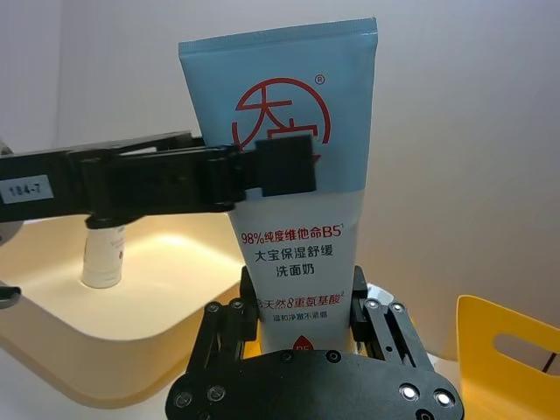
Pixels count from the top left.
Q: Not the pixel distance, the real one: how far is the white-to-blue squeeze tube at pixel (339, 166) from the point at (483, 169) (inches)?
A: 15.0 inches
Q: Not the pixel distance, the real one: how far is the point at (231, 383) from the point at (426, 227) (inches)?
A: 16.8 inches
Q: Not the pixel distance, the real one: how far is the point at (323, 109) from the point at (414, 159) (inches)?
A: 15.0 inches
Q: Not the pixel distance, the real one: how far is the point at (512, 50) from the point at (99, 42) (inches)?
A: 27.3 inches
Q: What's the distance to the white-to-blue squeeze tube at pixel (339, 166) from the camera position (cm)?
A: 13.7 centimeters
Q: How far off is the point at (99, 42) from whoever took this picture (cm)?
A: 66.4 centimeters
